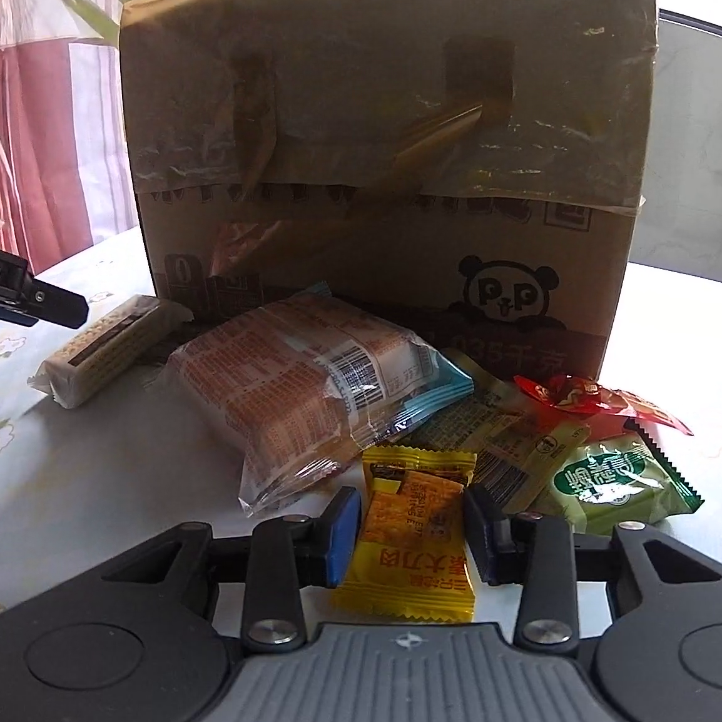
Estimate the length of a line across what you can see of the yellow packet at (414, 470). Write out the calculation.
Physical span ≈ 3.5 cm
Edge pixels: (364, 469), (473, 472)
Span in the image = √((473 − 364)² + (472 − 469)²) = 109 px
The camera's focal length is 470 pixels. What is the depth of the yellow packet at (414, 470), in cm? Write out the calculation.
Depth = focal length × physical span ÷ span in the image = 470 × 3.5 ÷ 109 = 15.1 cm
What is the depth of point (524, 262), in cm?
20.3
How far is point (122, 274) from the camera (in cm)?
39.0
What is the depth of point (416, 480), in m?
0.14
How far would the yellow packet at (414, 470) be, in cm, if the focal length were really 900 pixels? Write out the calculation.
Depth = focal length × physical span ÷ span in the image = 900 × 3.5 ÷ 109 = 28.9 cm
